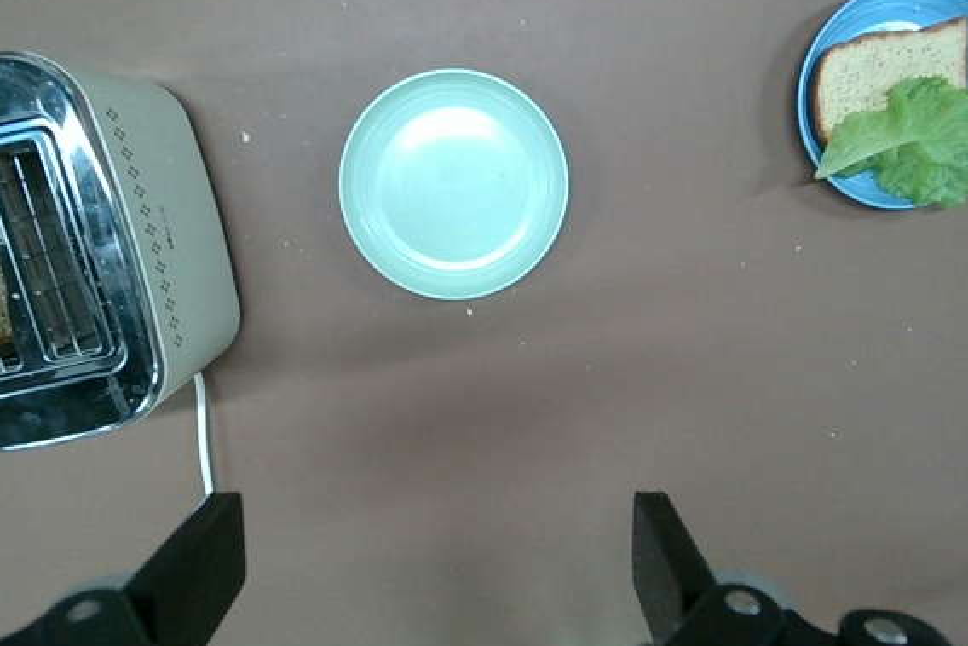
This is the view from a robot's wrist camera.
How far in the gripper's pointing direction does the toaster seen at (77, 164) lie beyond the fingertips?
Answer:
Something like 24.8 cm.
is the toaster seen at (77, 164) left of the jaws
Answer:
yes
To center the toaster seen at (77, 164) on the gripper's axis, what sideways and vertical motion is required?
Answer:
You'd move 24.0 cm to the left and 9.7 cm up.
